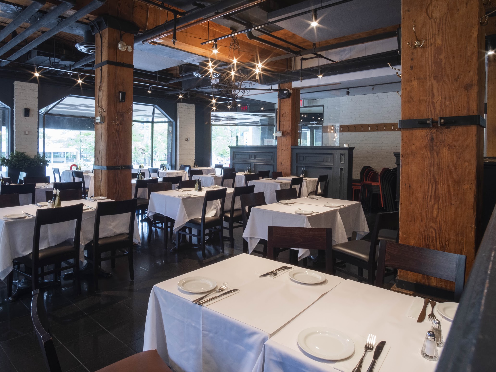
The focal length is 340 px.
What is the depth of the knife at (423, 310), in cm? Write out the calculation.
Edge pixels: (429, 299), (420, 322)
Actual size parallel to the image plane ~ 10.6 cm
Size in the image = sqrt((429 - 420)**2 + (322 - 299)**2) = 25 px
Distance from the camera = focal length * actual size / size in the image = 340 * 10.6 / 25 = 144.2 cm
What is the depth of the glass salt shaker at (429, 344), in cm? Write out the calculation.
Edge pixels: (429, 330), (429, 360)
Actual size parallel to the image plane ~ 10.6 cm
Size in the image = 360 - 330 = 30 px
Distance from the camera = focal length * actual size / size in the image = 340 * 10.6 / 30 = 120.1 cm
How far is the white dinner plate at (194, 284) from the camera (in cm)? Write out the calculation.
Edge pixels: (177, 284), (216, 284)
Actual size parallel to the image plane ~ 20.5 cm
Size in the image = 216 - 177 = 39 px
Distance from the camera = focal length * actual size / size in the image = 340 * 20.5 / 39 = 178.7 cm
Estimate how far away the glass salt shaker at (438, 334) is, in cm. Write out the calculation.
Edge pixels: (434, 318), (439, 347)
Actual size parallel to the image plane ~ 10.8 cm
Size in the image = sqrt((439 - 434)**2 + (347 - 318)**2) = 29 px
Distance from the camera = focal length * actual size / size in the image = 340 * 10.8 / 29 = 126.6 cm
